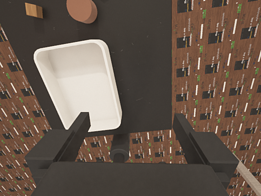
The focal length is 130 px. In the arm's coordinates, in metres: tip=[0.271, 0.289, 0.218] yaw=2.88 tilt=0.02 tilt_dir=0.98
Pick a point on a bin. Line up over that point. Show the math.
Bin: at (81, 82)
Where the gripper would land: (132, 65)
Offset right in the picture ~ -0.178 m
Offset up in the picture ~ -0.062 m
Picture right, in the arm's axes = (cos(yaw), sin(yaw)) = (cos(2.88), sin(2.88)) = (-0.966, 0.259)
Picture up, in the arm's axes = (-sin(yaw), cos(yaw)) = (-0.259, -0.966)
Move = offset right * picture right + offset up * picture up = -0.178 * (-0.966, 0.259) + (-0.062) * (-0.259, -0.966) = (0.188, 0.014) m
Goal = tip + move = (0.271, 0.289) + (0.188, 0.014) = (0.459, 0.303) m
Length of the move = sqrt(0.188**2 + 0.014**2) = 0.189 m
Lined up before moving (within 0.02 m)? 0.189 >= 0.02, so no
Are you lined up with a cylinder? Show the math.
Cylinder: at (82, 10)
Where the gripper would land: (132, 65)
Offset right in the picture ~ -0.126 m
Offset up in the picture ~ 0.140 m
Picture right, in the arm's axes = (cos(yaw), sin(yaw)) = (cos(2.88), sin(2.88)) = (-0.966, 0.259)
Picture up, in the arm's axes = (-sin(yaw), cos(yaw)) = (-0.259, -0.966)
Move = offset right * picture right + offset up * picture up = -0.126 * (-0.966, 0.259) + 0.140 * (-0.259, -0.966) = (0.085, -0.168) m
Goal = tip + move = (0.271, 0.289) + (0.085, -0.168) = (0.356, 0.121) m
Length of the move = sqrt(0.085**2 + (-0.168)**2) = 0.188 m
Lined up (within 0.02 m)? 0.188 >= 0.02, so no
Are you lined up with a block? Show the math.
Block: at (34, 10)
Where the gripper would land: (132, 65)
Offset right in the picture ~ -0.264 m
Offset up in the picture ~ 0.144 m
Picture right, in the arm's axes = (cos(yaw), sin(yaw)) = (cos(2.88), sin(2.88)) = (-0.966, 0.259)
Picture up, in the arm's axes = (-sin(yaw), cos(yaw)) = (-0.259, -0.966)
Move = offset right * picture right + offset up * picture up = -0.264 * (-0.966, 0.259) + 0.144 * (-0.259, -0.966) = (0.218, -0.207) m
Goal = tip + move = (0.271, 0.289) + (0.218, -0.207) = (0.489, 0.082) m
Length of the move = sqrt(0.218**2 + (-0.207)**2) = 0.301 m
Lined up (within 0.02 m)? 0.301 >= 0.02, so no
